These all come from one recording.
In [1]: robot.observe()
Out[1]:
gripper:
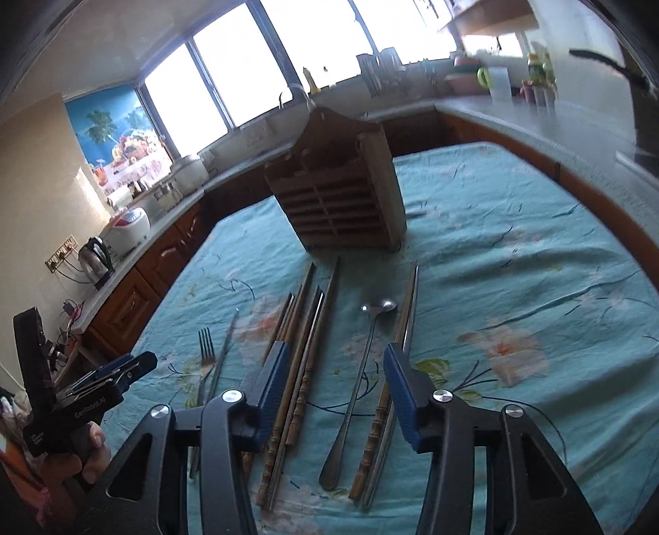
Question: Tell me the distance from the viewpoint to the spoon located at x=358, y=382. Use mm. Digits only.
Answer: 188

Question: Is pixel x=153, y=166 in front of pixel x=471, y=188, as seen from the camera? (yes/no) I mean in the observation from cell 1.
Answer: no

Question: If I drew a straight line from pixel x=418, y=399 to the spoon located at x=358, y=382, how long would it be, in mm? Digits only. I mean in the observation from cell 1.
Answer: 120

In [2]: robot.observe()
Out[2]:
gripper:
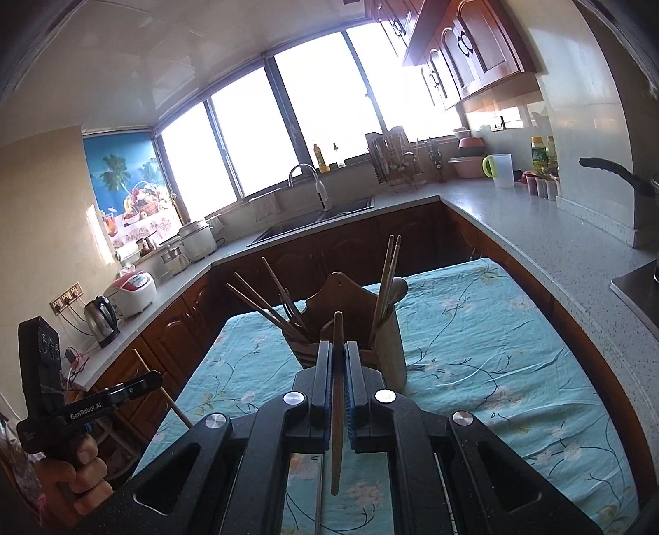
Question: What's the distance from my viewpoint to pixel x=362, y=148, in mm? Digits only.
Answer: 1716

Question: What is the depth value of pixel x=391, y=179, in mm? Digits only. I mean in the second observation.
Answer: 1486

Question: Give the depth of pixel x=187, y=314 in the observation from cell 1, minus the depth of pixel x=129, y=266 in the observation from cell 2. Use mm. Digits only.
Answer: -959

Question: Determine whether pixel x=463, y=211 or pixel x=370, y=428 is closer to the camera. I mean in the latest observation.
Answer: pixel x=370, y=428

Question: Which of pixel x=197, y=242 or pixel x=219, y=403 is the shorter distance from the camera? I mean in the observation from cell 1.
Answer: pixel x=219, y=403

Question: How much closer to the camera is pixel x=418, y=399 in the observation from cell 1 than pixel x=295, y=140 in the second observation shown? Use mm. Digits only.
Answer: 1679

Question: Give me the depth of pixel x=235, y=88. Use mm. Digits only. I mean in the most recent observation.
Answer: 1585

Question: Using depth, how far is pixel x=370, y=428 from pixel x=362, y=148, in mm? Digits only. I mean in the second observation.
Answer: 1965

